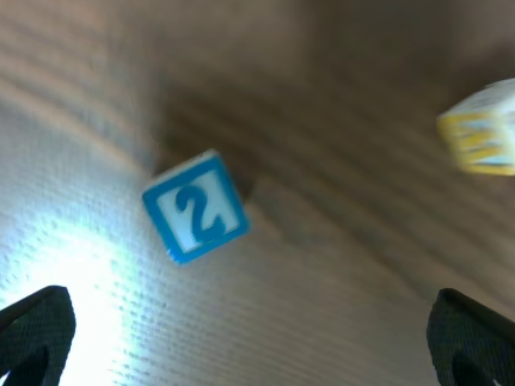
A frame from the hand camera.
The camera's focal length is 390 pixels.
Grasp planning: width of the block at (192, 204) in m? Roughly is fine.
Roughly 0.03 meters.

